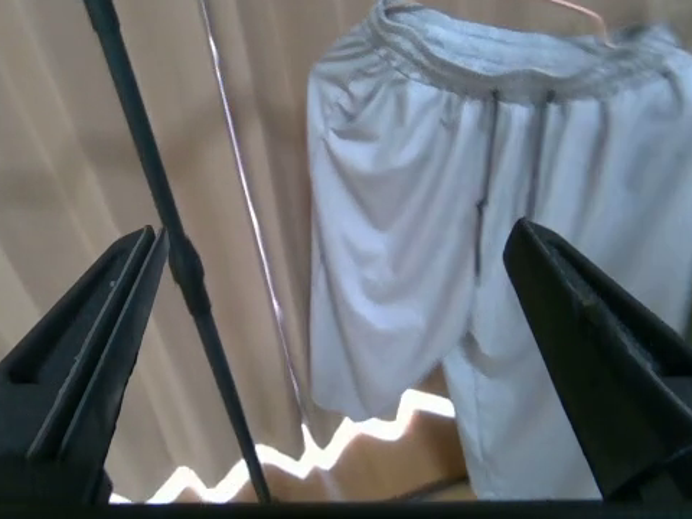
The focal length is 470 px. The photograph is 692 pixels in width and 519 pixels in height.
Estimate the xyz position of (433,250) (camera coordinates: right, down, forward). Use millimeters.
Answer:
(96, -11, 541)

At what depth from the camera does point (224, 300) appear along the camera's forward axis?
80.5 centimetres

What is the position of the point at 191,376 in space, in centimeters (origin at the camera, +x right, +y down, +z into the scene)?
(-29.5, 22.3, 86.8)

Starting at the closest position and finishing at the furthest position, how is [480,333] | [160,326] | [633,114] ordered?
[633,114], [480,333], [160,326]

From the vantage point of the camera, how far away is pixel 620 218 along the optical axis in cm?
44.0

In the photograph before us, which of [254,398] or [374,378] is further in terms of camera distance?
[254,398]

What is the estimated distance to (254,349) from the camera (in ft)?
2.899

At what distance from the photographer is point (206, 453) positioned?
1005 millimetres

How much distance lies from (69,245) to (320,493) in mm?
775

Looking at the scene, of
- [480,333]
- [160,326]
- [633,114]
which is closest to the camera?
[633,114]

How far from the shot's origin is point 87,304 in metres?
0.112

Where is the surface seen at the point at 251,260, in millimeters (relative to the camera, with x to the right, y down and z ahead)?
(-160, 1, 781)

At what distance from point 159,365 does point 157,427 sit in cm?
17.3

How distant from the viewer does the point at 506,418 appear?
0.644 metres

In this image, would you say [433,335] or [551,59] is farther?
[433,335]

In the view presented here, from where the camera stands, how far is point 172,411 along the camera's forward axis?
897 mm

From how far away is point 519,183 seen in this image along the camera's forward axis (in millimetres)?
448

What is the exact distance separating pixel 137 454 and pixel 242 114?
2.396ft

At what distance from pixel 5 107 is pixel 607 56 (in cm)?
64.1

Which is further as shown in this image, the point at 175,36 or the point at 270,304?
the point at 270,304

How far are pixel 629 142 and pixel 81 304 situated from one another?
1.407 ft

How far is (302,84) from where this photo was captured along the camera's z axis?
0.669 m

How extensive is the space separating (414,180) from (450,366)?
10.15 inches
